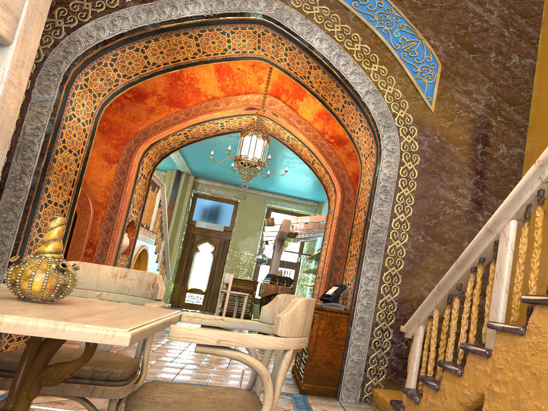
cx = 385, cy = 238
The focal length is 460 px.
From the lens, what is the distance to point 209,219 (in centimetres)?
1575

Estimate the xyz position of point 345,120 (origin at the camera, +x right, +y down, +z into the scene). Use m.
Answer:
(-0.58, -1.70, 6.58)

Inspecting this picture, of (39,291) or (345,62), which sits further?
(345,62)

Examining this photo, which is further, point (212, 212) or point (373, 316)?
point (212, 212)

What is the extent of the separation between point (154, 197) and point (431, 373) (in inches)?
327

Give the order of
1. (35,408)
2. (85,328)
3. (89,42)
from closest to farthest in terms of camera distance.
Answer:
(85,328) → (35,408) → (89,42)

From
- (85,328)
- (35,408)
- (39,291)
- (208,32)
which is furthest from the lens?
(208,32)

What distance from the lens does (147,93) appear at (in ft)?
26.7

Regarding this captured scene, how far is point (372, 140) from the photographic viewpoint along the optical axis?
6051 millimetres

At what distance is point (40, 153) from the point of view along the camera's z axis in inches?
190

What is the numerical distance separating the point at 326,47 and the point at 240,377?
168 inches

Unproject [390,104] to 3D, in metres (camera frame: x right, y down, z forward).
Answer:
(0.06, -1.74, 5.93)

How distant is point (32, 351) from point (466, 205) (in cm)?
500

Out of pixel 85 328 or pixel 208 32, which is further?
pixel 208 32

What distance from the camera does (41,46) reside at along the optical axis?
4.90 meters

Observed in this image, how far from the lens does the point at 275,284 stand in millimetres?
9653

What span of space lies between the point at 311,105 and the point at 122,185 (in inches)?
142

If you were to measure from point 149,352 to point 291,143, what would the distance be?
716 centimetres

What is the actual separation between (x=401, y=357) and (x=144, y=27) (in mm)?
4948

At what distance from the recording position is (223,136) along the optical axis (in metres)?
10.7

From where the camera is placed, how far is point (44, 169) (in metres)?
4.87

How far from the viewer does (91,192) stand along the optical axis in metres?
7.77

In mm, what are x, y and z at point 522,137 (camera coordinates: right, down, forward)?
(1920, -1420, 6414)
